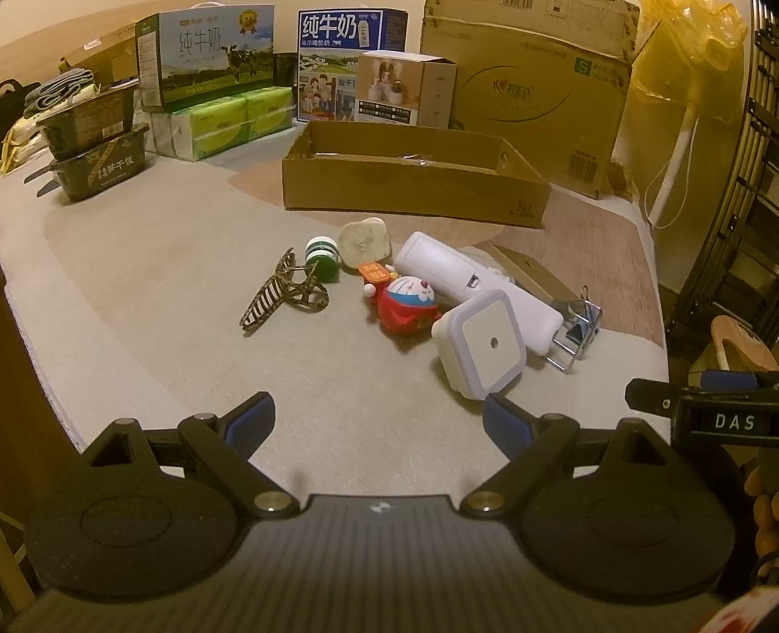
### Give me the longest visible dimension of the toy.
about 6.3 cm

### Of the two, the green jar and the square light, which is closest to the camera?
the square light

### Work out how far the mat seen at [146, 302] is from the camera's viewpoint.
about 29.0 cm

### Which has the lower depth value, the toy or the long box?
the toy

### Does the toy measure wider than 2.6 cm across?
yes

